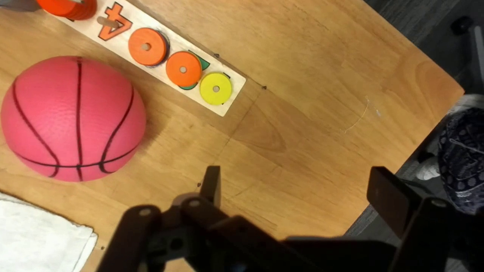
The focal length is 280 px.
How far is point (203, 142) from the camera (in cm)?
35.2
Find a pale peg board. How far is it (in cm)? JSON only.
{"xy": [236, 87], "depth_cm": 32.3}
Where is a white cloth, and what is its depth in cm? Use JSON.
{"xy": [33, 230], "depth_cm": 36.2}
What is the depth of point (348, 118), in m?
0.360
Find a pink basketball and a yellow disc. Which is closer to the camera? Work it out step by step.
Pink basketball: pixel (75, 119), depth ≈ 22.3 cm
Yellow disc: pixel (216, 96), depth ≈ 31.4 cm
Compare the depths: 22.3 < 31.4
Closer: pink basketball
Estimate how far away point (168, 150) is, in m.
0.351
